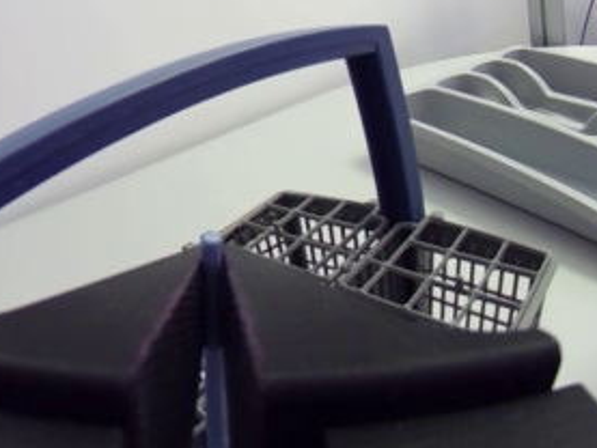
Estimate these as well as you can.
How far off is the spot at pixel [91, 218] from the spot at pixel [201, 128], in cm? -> 23.6 cm.
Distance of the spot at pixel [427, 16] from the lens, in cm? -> 89.2 cm.
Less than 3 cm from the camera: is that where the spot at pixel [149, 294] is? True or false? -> False.
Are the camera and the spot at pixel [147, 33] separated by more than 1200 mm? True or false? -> False.
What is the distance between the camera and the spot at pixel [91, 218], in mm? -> 539 mm.
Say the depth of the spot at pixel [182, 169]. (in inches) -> 24.5 in.
